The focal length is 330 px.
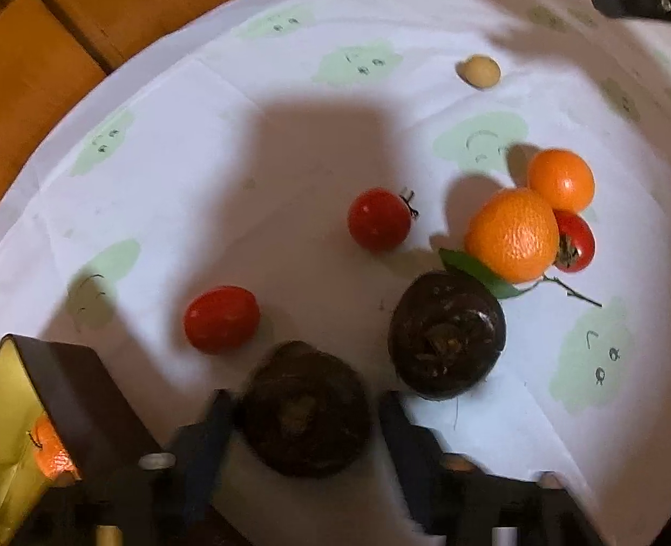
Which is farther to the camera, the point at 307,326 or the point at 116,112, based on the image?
the point at 116,112

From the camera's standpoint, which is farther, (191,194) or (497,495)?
(191,194)

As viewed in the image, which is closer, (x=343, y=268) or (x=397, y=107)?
(x=343, y=268)

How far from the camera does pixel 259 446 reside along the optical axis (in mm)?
95

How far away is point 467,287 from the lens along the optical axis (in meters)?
0.110

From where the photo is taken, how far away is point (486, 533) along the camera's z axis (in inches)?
1.80

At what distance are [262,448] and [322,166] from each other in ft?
0.421

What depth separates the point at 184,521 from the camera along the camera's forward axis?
5.3 cm

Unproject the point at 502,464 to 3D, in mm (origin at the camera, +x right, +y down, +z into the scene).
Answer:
(71, 75, 107)

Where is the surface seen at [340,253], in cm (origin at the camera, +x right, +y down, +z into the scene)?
(0.2, -0.8, 14.3)

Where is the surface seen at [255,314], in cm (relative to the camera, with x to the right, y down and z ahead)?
(-3.1, 1.6, 12.5)

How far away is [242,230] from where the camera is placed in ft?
0.494

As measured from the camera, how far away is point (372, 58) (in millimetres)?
188

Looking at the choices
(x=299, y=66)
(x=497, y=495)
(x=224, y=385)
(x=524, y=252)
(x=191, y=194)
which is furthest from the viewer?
(x=299, y=66)

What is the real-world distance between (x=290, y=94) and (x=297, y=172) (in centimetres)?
6.3

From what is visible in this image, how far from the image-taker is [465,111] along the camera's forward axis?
16.8 centimetres

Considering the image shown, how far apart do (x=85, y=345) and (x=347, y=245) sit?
0.485 ft

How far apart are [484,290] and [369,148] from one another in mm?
93

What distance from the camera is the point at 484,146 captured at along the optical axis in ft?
0.522

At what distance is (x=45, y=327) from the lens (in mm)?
145

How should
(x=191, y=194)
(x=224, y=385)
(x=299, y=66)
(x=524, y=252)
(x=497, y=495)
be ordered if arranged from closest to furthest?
(x=497, y=495) → (x=524, y=252) → (x=224, y=385) → (x=191, y=194) → (x=299, y=66)

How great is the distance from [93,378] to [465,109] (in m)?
0.243

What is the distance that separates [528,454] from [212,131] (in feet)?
0.760
